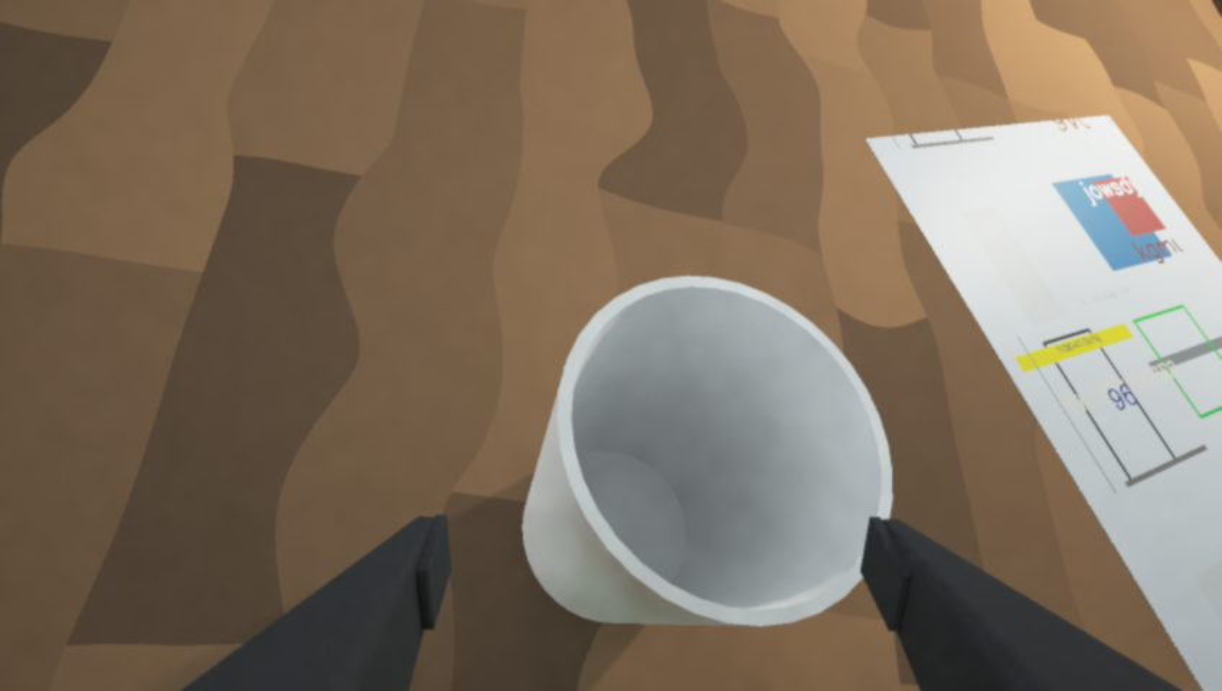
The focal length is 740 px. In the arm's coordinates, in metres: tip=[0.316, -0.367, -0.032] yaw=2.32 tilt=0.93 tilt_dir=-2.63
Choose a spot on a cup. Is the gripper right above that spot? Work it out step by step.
Cup: at (705, 464)
Where the gripper would land if lowered vertically: (630, 559)
Gap right in the image ≈ 0.047 m
Gap up in the image ≈ 0.045 m
Image right, in the arm's axes = (cos(yaw), sin(yaw)) = (cos(2.32), sin(2.32)) = (-0.681, 0.732)
Image up, in the arm's axes = (-sin(yaw), cos(yaw)) = (-0.732, -0.681)
Move = gap right × image right + gap up × image up = 0.047 × (-0.681, 0.732) + 0.045 × (-0.732, -0.681) = (-0.065, 0.004) m
New position = tip + move = (0.316, -0.367) + (-0.065, 0.004) = (0.251, -0.363) m
Length of the move = √((-0.065)² + 0.004²) = 0.065 m
Lined up (within 0.02 m)? 0.065 ≥ 0.02, so no
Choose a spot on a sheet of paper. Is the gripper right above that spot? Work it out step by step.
Sheet of paper: at (1095, 334)
Where the gripper would land if lowered vertically: (630, 559)
Gap right in the image ≈ 0.275 m
Gap up in the image ≈ 0.144 m
Image right, in the arm's axes = (cos(yaw), sin(yaw)) = (cos(2.32), sin(2.32)) = (-0.681, 0.732)
Image up, in the arm's axes = (-sin(yaw), cos(yaw)) = (-0.732, -0.681)
Move = gap right × image right + gap up × image up = 0.275 × (-0.681, 0.732) + 0.144 × (-0.732, -0.681) = (-0.293, 0.103) m
New position = tip + move = (0.316, -0.367) + (-0.293, 0.103) = (0.023, -0.264) m
Length of the move = √((-0.293)² + 0.103²) = 0.311 m
Lined up (within 0.02 m)? 0.311 ≥ 0.02, so no
